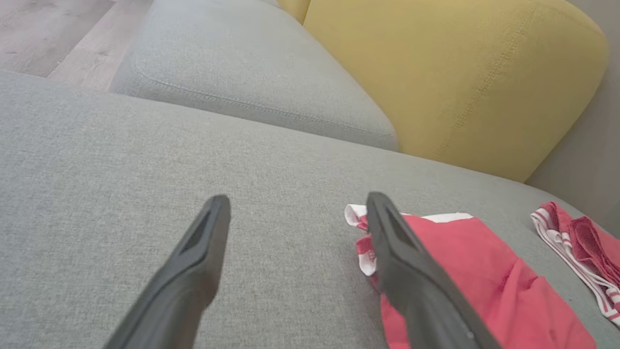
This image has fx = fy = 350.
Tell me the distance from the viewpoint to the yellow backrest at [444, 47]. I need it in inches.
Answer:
The camera is 28.5 in from the yellow backrest at [444, 47].
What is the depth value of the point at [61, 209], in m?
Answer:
Roughly 0.215 m from the viewpoint.
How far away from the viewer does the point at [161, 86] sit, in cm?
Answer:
It's about 53.2 cm away.
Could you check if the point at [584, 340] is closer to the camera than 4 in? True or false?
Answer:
false
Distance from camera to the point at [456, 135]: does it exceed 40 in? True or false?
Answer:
false
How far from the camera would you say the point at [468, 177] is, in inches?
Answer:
It's about 21.4 in away.
